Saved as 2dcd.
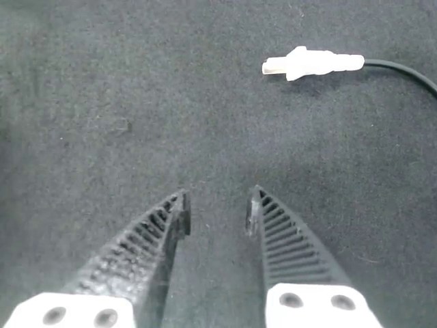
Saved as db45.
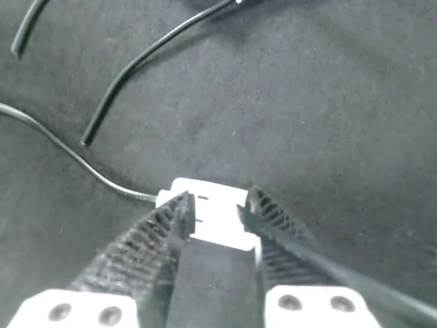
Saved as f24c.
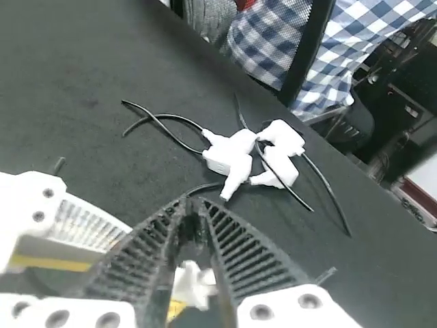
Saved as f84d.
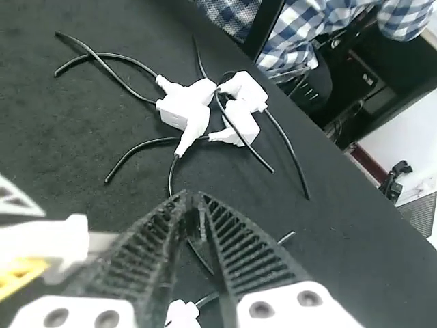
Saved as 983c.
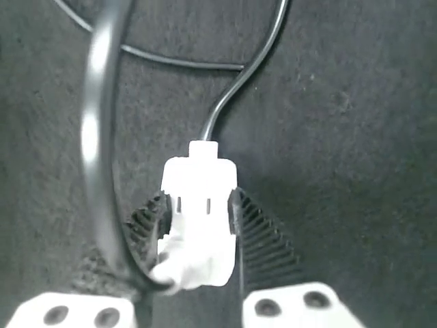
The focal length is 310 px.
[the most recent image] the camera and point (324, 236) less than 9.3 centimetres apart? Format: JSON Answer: {"estimate": false}
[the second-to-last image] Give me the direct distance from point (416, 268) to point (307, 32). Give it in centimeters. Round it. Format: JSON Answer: {"estimate_cm": 51}
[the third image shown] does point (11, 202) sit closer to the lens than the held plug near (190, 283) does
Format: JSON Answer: {"estimate": true}
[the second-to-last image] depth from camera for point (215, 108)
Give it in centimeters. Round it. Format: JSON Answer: {"estimate_cm": 37}
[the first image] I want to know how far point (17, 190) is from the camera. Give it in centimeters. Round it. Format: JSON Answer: {"estimate_cm": 17}
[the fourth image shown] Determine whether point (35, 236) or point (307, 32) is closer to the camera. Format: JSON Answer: {"estimate": "point (35, 236)"}
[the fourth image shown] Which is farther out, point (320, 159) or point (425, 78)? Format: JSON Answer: {"estimate": "point (425, 78)"}
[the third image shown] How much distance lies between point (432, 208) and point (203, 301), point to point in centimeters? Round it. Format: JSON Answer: {"estimate_cm": 164}
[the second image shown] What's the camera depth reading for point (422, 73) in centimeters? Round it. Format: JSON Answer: {"estimate_cm": 17}
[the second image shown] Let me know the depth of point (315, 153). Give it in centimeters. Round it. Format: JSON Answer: {"estimate_cm": 17}
